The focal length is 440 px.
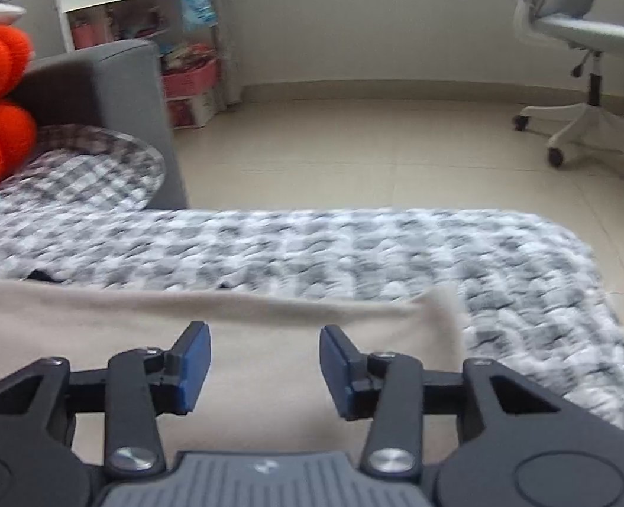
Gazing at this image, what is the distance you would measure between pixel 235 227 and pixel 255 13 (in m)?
1.85

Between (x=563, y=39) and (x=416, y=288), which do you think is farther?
(x=563, y=39)

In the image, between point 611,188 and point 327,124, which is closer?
point 611,188

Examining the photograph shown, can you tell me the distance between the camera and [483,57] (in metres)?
1.75

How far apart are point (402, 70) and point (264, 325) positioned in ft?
6.30

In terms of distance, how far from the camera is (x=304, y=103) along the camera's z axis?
6.480ft

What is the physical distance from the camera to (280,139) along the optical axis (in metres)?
1.64

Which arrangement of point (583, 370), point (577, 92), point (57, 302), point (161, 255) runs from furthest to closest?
1. point (577, 92)
2. point (161, 255)
3. point (57, 302)
4. point (583, 370)

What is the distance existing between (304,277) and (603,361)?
18.7 cm

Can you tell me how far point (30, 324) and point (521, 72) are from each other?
6.847ft

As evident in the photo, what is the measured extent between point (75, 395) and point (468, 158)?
4.745 feet

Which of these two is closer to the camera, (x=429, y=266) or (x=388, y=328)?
(x=388, y=328)

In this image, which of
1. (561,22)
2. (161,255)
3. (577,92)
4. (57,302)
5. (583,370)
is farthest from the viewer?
(577,92)

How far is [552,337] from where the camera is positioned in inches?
8.43

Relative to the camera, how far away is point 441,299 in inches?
7.33

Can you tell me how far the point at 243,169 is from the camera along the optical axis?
4.742 ft

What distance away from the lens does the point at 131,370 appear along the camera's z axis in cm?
8.3

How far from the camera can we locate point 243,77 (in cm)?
201.4

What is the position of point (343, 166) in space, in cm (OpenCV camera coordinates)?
(10.5, -27.8, 139.3)

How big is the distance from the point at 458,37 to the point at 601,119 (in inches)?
30.54

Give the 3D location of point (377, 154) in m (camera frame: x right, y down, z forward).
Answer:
(0.224, -0.329, 1.446)

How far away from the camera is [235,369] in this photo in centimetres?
19.3

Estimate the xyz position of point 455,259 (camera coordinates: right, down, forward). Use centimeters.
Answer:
(9.2, 0.5, 27.3)
